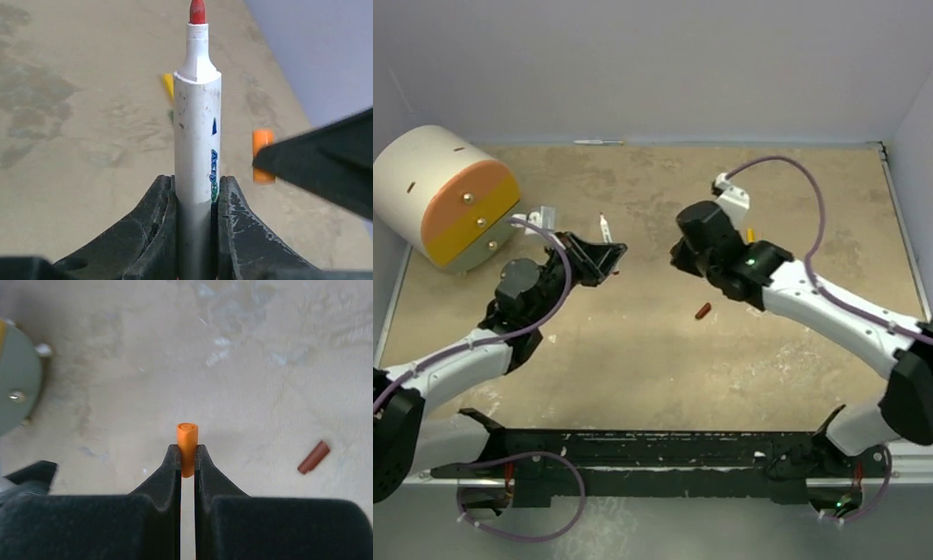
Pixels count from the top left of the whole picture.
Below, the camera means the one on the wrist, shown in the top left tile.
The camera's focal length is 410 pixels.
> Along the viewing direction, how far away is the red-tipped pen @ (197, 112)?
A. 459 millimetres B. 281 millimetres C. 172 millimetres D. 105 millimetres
D. 105 millimetres
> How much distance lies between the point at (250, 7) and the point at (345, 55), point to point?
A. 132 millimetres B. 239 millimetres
B. 239 millimetres
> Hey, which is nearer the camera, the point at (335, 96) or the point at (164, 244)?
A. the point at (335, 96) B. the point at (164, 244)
B. the point at (164, 244)
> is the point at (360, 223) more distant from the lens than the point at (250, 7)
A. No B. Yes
A. No
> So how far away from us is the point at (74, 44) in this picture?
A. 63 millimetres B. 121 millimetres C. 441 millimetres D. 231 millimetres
C. 441 millimetres
